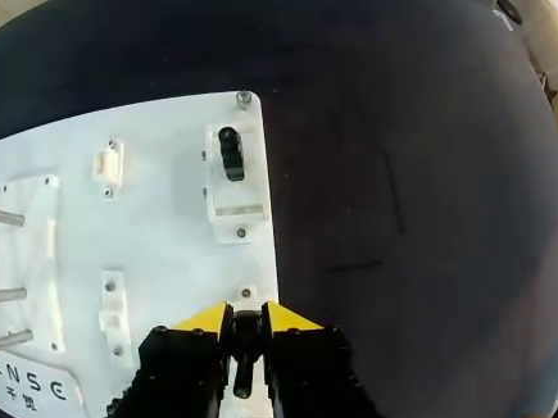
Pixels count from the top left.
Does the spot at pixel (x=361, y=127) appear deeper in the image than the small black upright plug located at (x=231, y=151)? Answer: Yes
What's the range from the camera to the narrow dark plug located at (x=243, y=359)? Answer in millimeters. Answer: Roughly 86 millimeters
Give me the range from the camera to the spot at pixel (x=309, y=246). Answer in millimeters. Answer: Roughly 151 millimeters
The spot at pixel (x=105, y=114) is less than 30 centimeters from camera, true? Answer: Yes
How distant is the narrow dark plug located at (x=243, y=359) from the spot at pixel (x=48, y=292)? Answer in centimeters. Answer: Roughly 13.8 centimeters
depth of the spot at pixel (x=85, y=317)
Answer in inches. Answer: Roughly 4.9 inches
